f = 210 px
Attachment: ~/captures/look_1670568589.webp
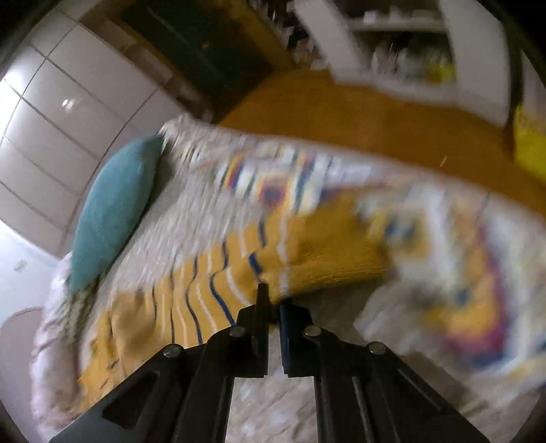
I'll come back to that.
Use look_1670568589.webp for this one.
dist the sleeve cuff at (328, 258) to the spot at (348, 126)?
128.5 centimeters.

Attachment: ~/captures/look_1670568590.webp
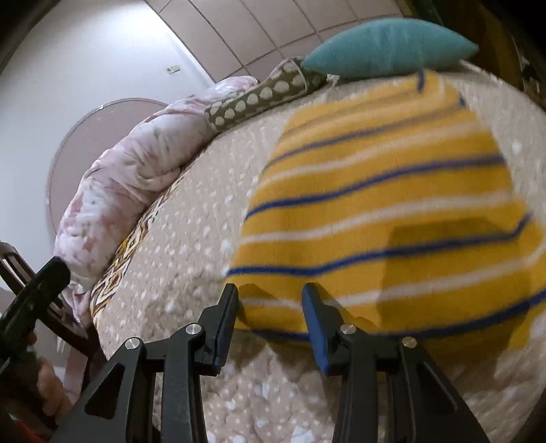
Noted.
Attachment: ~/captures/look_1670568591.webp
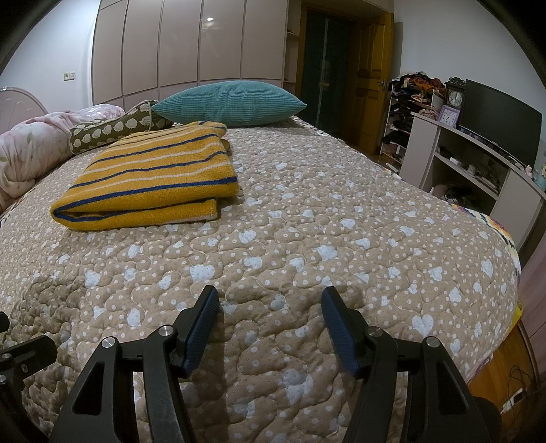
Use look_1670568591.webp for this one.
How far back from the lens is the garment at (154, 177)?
17.6 centimeters.

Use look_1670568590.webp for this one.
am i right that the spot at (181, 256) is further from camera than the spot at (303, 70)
No.

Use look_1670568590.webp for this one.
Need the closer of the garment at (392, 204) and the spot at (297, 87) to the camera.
The garment at (392, 204).

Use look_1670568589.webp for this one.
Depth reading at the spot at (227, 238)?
21.4 centimeters.

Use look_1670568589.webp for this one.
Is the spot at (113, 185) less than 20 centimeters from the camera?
No.

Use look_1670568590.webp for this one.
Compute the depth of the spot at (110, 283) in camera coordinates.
41.0 centimeters.

